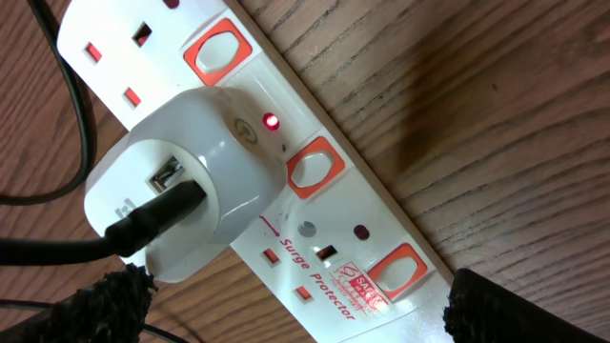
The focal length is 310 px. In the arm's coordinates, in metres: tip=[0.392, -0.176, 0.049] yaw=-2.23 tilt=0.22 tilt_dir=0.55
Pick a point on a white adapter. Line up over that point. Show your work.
White adapter: at (195, 142)
Spot straight below the gripper: (318, 230)
Offset right in the picture ≈ -0.031 m
Offset up in the picture ≈ 0.043 m
Picture right, in the arm's axes = (cos(yaw), sin(yaw)) = (cos(-2.23), sin(-2.23)) = (-0.612, -0.790)
Picture up, in the arm's axes = (-sin(yaw), cos(yaw)) = (0.790, -0.612)
Move = offset right × picture right + offset up × picture up = -0.031 × (-0.612, -0.790) + 0.043 × (0.790, -0.612) = (0.053, -0.002) m
New position = tip + move = (0.392, -0.176) + (0.053, -0.002) = (0.445, -0.178) m
Distance to move = √(0.053² + (-0.002)²) = 0.053 m
Lined up to begin with (within 0.02 m)? 0.053 ≥ 0.02, so no
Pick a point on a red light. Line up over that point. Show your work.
Red light: at (270, 119)
Spot straight below the gripper: (318, 230)
Offset right in the picture ≈ -0.019 m
Offset up in the picture ≈ 0.043 m
Picture right, in the arm's axes = (cos(yaw), sin(yaw)) = (cos(-2.23), sin(-2.23)) = (-0.612, -0.790)
Picture up, in the arm's axes = (-sin(yaw), cos(yaw)) = (0.790, -0.612)
Move = offset right × picture right + offset up × picture up = -0.019 × (-0.612, -0.790) + 0.043 × (0.790, -0.612) = (0.046, -0.011) m
New position = tip + move = (0.392, -0.176) + (0.046, -0.011) = (0.438, -0.187) m
Distance to move = √(0.046² + (-0.011)²) = 0.047 m
Lined up to begin with (within 0.02 m)? 0.047 ≥ 0.02, so no
